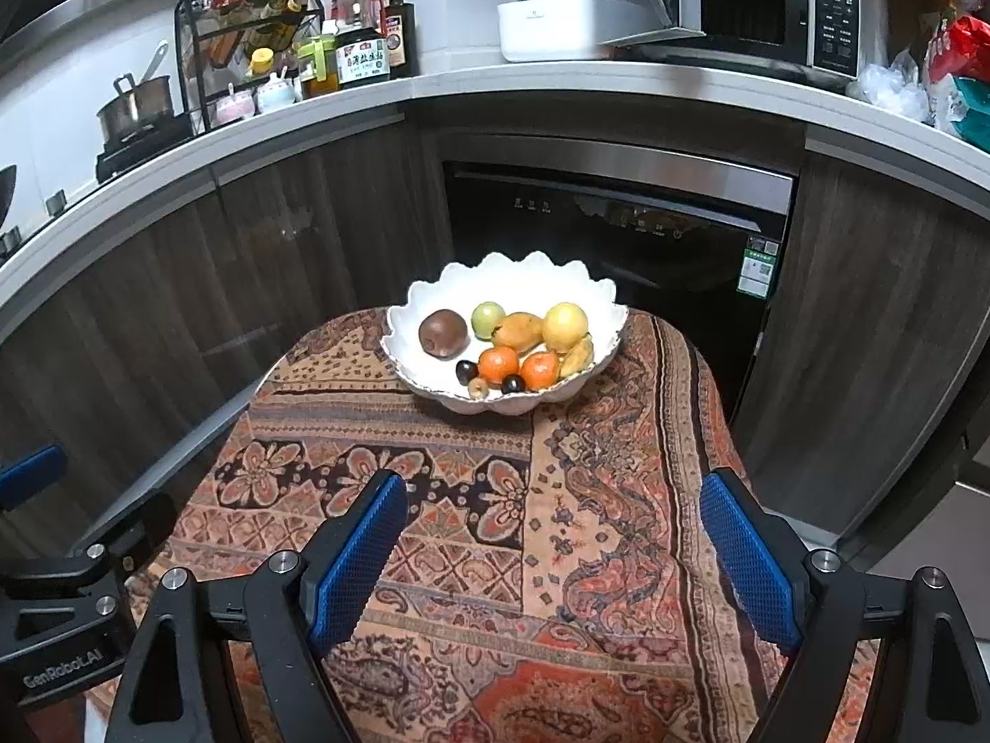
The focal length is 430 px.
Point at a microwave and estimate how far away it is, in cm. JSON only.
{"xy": [726, 9], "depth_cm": 50.1}
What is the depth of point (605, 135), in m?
0.536
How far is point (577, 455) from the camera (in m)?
0.411
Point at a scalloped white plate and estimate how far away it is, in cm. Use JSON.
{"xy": [529, 285], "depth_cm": 59.3}
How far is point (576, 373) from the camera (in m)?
0.402
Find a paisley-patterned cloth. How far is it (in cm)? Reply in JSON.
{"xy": [552, 621], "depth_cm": 27.8}
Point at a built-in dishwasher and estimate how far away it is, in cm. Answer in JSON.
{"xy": [687, 235], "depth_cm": 55.7}
